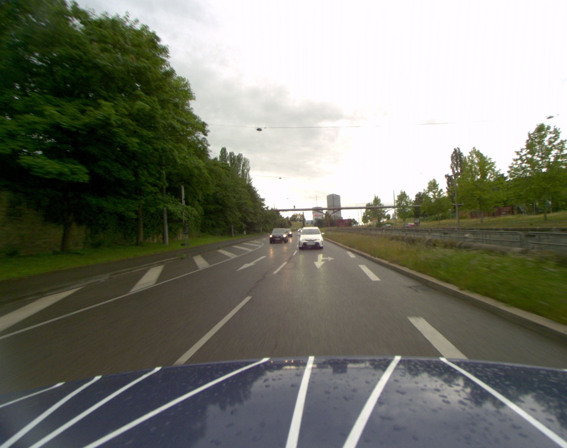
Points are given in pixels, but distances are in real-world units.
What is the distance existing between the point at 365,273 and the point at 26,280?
37.5ft

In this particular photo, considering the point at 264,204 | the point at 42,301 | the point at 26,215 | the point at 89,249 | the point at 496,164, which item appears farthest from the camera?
the point at 264,204

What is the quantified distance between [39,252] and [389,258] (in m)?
18.2

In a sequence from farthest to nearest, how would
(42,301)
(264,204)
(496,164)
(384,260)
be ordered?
(264,204) > (496,164) > (384,260) > (42,301)

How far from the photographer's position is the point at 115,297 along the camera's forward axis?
7306 millimetres

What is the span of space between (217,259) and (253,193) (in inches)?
1657

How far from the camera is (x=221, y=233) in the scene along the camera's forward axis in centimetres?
4167

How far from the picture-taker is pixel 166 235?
79.1 ft

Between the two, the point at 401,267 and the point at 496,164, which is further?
the point at 496,164

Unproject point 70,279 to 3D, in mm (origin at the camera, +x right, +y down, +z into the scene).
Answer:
(-7258, 1918, 9742)

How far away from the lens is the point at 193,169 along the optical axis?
2179 cm

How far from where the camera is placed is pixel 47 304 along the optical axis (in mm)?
7014

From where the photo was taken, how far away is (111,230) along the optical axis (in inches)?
820

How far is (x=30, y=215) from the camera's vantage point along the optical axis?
14963mm

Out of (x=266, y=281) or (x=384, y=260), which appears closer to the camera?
(x=266, y=281)

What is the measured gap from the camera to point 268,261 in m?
13.1

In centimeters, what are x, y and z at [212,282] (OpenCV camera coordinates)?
(-223, 190, 861)

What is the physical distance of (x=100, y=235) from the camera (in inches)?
776

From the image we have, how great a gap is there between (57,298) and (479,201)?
55838 mm

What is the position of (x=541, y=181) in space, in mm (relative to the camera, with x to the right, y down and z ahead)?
(32237, -5358, 28382)

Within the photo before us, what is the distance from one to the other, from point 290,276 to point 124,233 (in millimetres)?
18388

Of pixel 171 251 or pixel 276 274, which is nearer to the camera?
pixel 276 274

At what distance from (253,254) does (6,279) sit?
10442 millimetres
